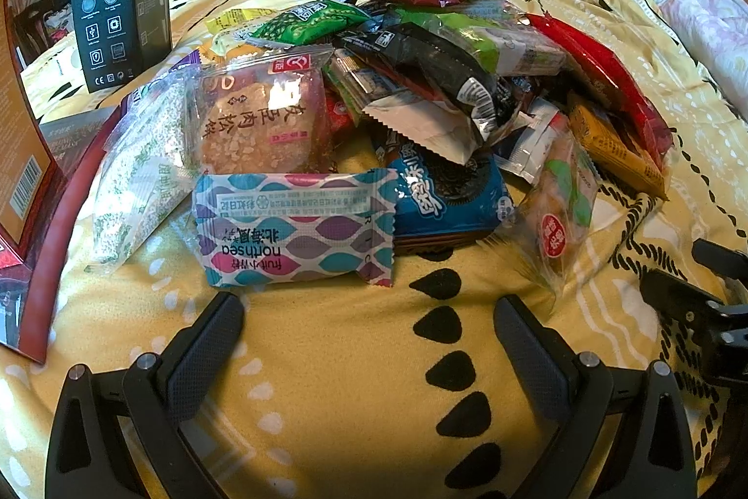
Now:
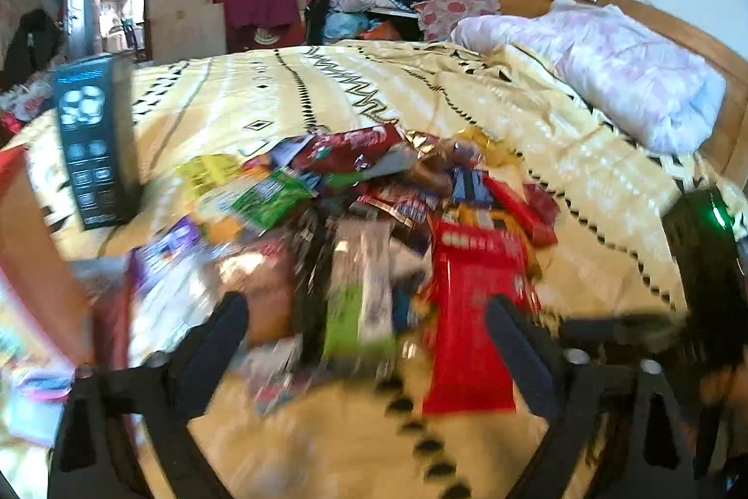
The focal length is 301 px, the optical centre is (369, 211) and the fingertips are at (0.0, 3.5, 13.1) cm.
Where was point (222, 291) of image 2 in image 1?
[203, 118]
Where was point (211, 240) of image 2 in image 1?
[212, 68]
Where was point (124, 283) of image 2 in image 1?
[100, 131]
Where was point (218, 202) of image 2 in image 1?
[240, 33]
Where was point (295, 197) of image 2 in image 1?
[342, 16]
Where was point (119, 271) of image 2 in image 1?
[103, 120]
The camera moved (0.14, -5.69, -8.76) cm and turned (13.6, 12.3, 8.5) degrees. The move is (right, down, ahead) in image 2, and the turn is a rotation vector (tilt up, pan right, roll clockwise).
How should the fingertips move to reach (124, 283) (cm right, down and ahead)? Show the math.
Match in image 1: (100, 131)
Lens distortion: too large to triangulate
Estimated depth ≈ 18.5 cm
Right of the camera ≈ -20.8 cm
Down from the camera ≈ 6.1 cm
From the fingertips = (right, down, depth) - fingertips = (-20.8, 6.1, 18.5) - (0.0, 3.5, 13.1) = (-20.8, 2.6, 5.4) cm
If I closed now, would that point be between the fingertips? no
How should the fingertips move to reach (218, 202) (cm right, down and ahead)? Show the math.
Match in image 1: (240, 33)
Lens distortion: too large to triangulate
Estimated depth ≈ 24.6 cm
Right of the camera ≈ -13.6 cm
Down from the camera ≈ -0.8 cm
From the fingertips = (right, down, depth) - fingertips = (-13.6, -0.8, 24.6) - (0.0, 3.5, 13.1) = (-13.6, -4.3, 11.5) cm
If I closed now, would that point be between the fingertips? no
